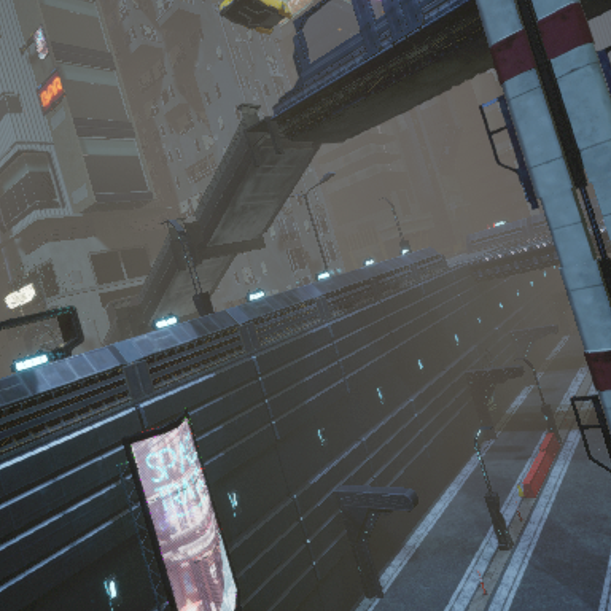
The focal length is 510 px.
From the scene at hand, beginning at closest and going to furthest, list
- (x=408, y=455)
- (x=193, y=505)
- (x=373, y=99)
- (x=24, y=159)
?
(x=193, y=505) → (x=373, y=99) → (x=408, y=455) → (x=24, y=159)

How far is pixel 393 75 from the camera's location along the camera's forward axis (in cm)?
1829

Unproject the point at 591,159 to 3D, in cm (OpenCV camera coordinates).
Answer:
(732, -385, 1451)

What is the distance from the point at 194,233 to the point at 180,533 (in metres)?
13.7

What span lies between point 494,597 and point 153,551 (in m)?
14.4

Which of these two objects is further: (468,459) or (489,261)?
(489,261)

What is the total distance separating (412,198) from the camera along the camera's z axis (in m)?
77.6

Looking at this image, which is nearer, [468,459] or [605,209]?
[605,209]

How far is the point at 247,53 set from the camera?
52.7m

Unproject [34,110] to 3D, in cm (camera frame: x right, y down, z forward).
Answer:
(-2074, -1494, 3576)

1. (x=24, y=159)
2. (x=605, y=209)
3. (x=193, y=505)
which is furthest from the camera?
(x=24, y=159)

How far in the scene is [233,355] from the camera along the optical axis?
2083cm

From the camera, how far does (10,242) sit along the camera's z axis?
124 ft

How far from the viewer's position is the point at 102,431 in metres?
15.0

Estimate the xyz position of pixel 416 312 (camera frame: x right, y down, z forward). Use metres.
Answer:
(6.82, 0.39, 34.18)

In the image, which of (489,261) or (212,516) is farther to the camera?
(489,261)

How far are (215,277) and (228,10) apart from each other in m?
14.4

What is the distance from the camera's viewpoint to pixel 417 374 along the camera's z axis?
3299 cm

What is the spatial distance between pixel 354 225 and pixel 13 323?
61089 millimetres

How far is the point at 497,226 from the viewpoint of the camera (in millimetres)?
56507

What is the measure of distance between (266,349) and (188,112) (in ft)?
131

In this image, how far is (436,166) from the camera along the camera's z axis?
7839 centimetres

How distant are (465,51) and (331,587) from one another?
2145cm
